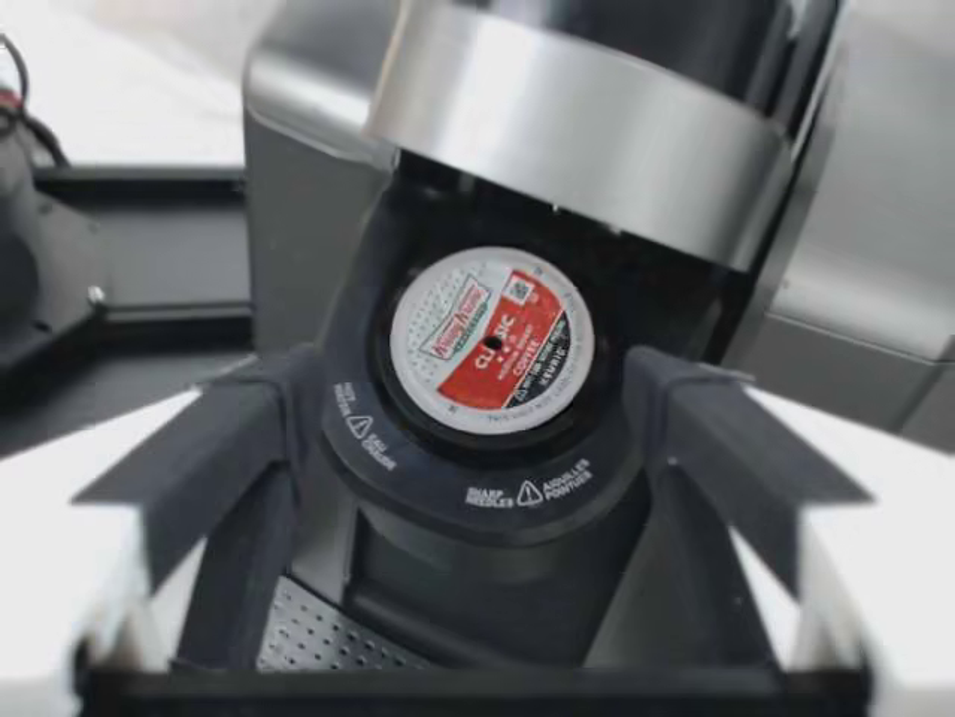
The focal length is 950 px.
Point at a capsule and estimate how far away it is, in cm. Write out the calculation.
Location: (481, 333)
Endpoints: (390, 340), (594, 340)
Size in the image = 594 − 390 = 204 px
Real size ≈ 5.1 cm
Depth = focal length × real size / size in the image = 950 × 5.1 / 204 = 23.8 cm
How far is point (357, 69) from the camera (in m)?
0.29
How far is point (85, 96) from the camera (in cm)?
79.7
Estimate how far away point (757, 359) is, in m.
0.29
